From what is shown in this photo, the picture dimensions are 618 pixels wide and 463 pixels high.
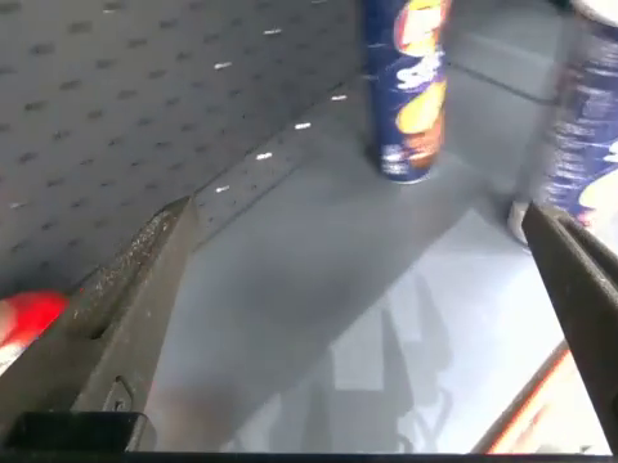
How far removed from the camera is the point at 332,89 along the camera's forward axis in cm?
42.0

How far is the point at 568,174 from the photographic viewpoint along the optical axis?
0.26 m

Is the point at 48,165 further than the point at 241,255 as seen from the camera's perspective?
No

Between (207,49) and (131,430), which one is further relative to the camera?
(207,49)

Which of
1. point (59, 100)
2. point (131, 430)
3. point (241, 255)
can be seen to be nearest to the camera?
point (131, 430)

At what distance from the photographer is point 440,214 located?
0.37 m

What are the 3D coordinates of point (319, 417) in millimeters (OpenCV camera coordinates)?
(8, 131, 297)

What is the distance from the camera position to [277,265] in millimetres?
375

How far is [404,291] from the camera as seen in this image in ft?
1.11

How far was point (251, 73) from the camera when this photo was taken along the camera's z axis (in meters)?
0.35

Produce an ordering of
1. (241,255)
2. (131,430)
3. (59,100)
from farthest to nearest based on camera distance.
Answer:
1. (241,255)
2. (59,100)
3. (131,430)

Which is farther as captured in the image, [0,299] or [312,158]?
[312,158]

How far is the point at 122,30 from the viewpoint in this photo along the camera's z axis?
272mm

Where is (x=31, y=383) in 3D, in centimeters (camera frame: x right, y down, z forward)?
(-4.4, 2.4, 6.9)

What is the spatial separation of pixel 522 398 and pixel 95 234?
1.090 feet

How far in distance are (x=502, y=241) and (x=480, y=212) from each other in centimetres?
3.2

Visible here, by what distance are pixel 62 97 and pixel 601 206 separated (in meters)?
0.35

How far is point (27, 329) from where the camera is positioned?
26.5cm

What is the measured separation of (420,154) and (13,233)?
0.31 m

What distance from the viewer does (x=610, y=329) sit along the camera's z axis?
83mm

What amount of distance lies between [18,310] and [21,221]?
5.9 cm

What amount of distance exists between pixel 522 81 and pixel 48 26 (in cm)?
42.6

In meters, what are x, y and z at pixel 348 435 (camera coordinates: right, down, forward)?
(0.027, 0.140, 0.287)
